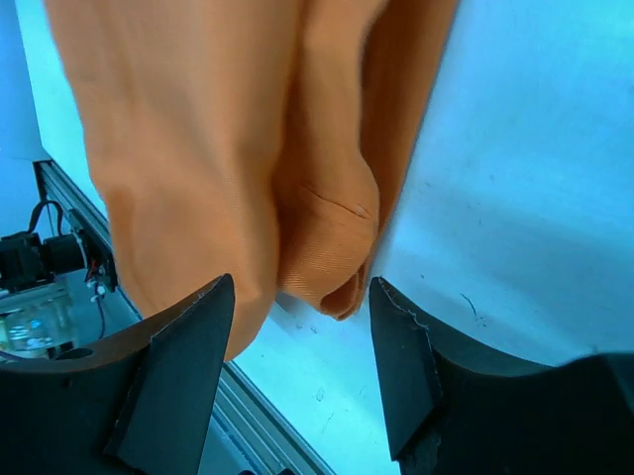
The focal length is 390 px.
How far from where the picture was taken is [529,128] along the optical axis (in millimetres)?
141

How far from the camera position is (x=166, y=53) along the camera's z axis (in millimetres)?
205

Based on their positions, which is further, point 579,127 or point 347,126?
point 347,126

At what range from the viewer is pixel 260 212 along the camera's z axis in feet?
0.61

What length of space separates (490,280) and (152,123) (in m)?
0.22

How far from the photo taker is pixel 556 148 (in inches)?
5.37

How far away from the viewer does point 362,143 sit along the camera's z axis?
18.8 centimetres

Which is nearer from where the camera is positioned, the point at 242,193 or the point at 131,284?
the point at 242,193

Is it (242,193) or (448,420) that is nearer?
(448,420)

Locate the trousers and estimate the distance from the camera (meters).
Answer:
[229,130], 0.165 meters

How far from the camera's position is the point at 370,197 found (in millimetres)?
173

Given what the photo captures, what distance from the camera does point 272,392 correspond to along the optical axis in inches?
12.85

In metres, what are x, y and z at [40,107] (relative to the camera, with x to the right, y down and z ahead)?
(-0.500, -0.246, 0.691)

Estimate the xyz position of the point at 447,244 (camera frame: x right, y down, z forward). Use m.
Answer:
(0.059, 0.001, 0.177)

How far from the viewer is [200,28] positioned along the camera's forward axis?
0.15 m

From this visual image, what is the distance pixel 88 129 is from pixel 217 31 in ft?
0.84

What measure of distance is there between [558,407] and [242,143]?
15.2cm

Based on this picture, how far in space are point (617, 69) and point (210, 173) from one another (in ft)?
0.57
